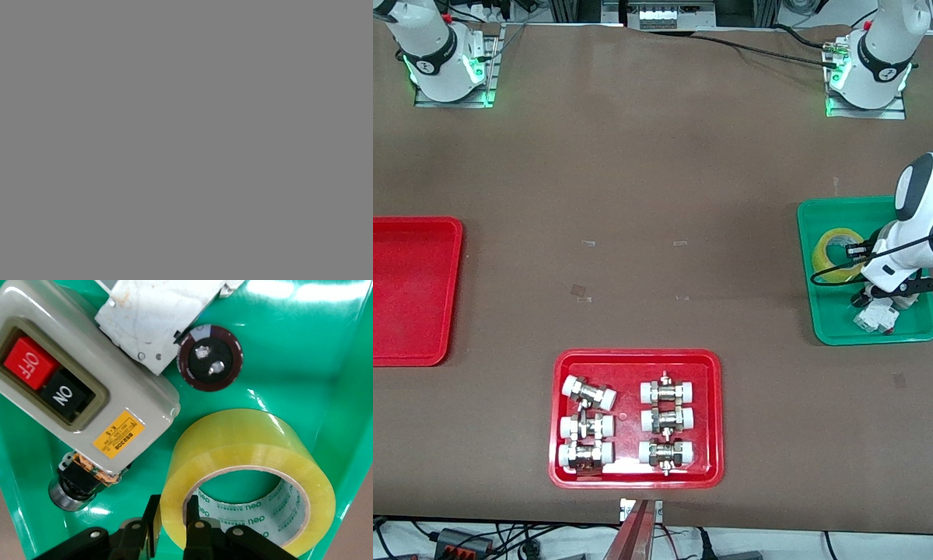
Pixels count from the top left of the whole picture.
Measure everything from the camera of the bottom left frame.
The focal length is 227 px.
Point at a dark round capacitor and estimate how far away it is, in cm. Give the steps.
Position in the image: (210, 358)
Opposite edges: (189, 384), (230, 333)
Apparent span = sqrt((230 - 189)^2 + (384 - 333)^2) = 65 px
Real span ≈ 2.9 cm
Depth = focal length * real span / apparent span = 227 * 2.9 / 65 = 10.1 cm
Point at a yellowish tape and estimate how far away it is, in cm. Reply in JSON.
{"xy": [251, 455], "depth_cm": 12.0}
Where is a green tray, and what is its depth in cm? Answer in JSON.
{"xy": [308, 350], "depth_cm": 14.2}
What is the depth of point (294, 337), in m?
0.14
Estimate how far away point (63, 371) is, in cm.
10.9
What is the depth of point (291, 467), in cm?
12.2
